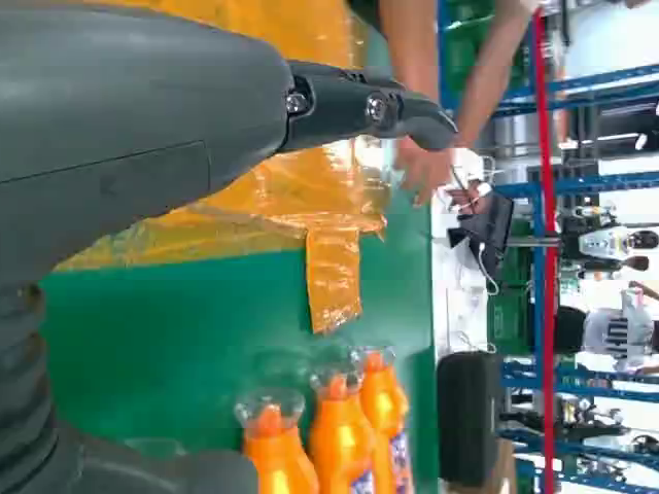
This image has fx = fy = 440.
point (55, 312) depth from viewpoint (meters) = 0.28
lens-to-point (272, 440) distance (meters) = 0.38
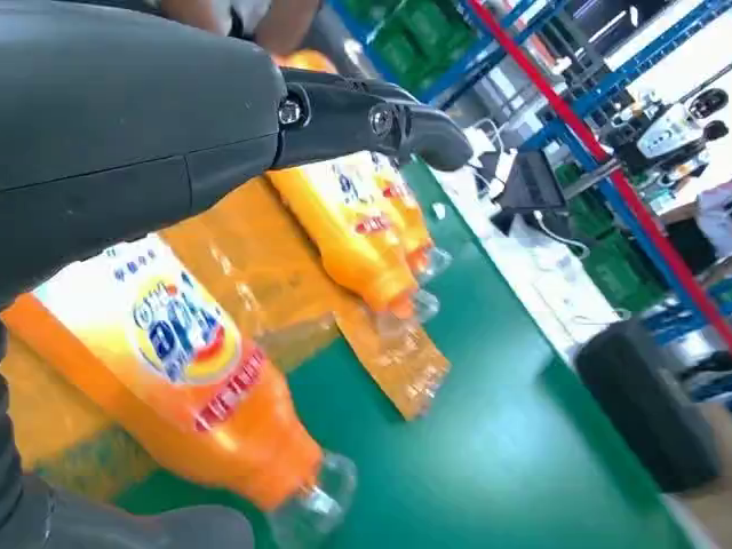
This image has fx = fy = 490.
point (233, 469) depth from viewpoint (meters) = 0.25
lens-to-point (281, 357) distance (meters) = 0.39
